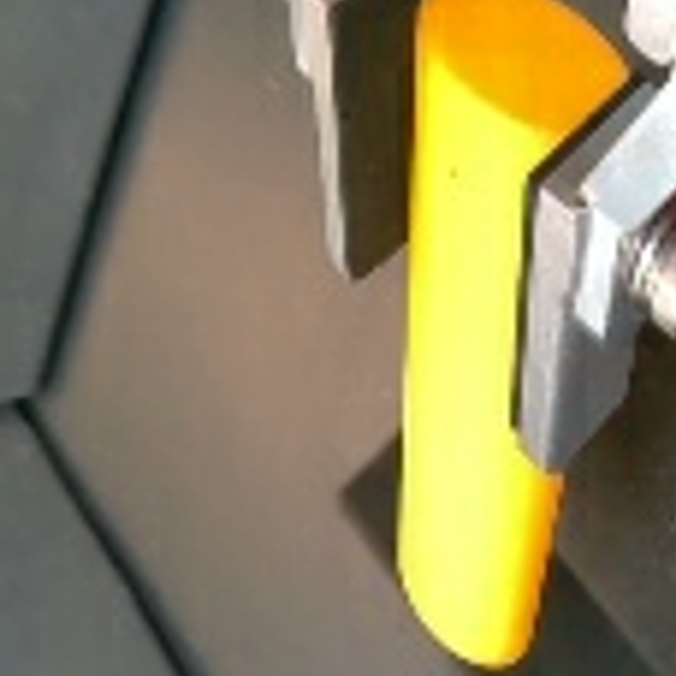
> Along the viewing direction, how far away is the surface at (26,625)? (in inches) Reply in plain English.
15.8 inches or so.
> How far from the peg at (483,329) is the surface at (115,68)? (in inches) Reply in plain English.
roughly 11.0 inches
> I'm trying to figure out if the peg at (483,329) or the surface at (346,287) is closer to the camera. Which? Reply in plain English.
Going with the peg at (483,329).
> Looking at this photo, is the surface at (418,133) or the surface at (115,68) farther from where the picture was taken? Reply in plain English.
Farther: the surface at (115,68)
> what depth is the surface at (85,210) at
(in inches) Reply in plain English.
The camera is 16.3 inches from the surface at (85,210).
